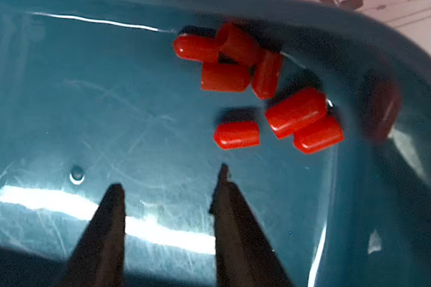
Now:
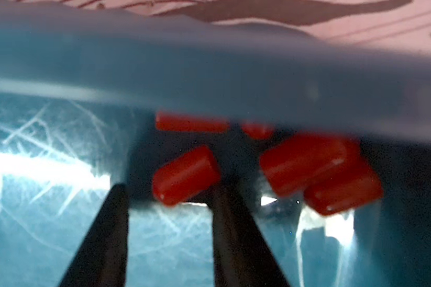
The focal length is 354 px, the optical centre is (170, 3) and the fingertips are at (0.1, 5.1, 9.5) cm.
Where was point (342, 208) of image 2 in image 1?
[318, 147]
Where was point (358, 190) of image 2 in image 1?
[327, 134]
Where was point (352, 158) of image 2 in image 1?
[321, 111]
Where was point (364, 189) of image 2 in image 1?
[331, 134]
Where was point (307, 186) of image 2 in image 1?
[295, 131]
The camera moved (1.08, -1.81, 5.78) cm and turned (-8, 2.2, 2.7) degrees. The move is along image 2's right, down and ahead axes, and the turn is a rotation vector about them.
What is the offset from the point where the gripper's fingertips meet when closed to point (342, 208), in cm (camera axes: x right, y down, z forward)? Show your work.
Same point in image 1: (318, 147)
Lens distortion: small
With the camera's turn undone = (318, 147) rotated by (8, -2.2, -2.7) degrees = (301, 84)
Parallax in y = 84 − 208 = -124 px
Pixels from centre = 84 − 3 = 81 px
Depth = (focal length × move down − pixels from centre × move ahead) / parallax = (354 × (-1.81) − 81 × 5.78) / (-124) = (-640.74 − 468.18) / (-124) = -1108.92 / (-124) = 8.9 cm
Right of the camera ≈ 4.3 cm
Down from the camera ≈ 4.9 cm
Offset = (right, down, depth) − fingertips = (4.3, 4.9, 8.9) − (0.1, 5.1, 9.5) = (4.2, -0.2, -0.6) cm
If I closed now, would that point be between the fingertips? maybe
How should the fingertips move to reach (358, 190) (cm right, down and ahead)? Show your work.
Same point in image 1: (327, 134)
Lens distortion: small
With the camera's turn undone = (327, 134) rotated by (8, -2.2, -2.7) degrees = (310, 72)
Parallax in y = 72 − 190 = -118 px
Pixels from centre = 72 − 3 = 69 px
Depth = (focal length × move down − pixels from centre × move ahead) / parallax = (354 × (-1.81) − 69 × 5.78) / (-118) = (-640.74 − 398.82) / (-118) = -1039.56 / (-118) = 8.8 cm
Right of the camera ≈ 4.7 cm
Down from the camera ≈ 4.3 cm
Offset = (right, down, depth) − fingertips = (4.7, 4.3, 8.8) − (0.1, 5.1, 9.5) = (4.6, -0.8, -0.7) cm
If I closed now, would that point be between the fingertips? maybe
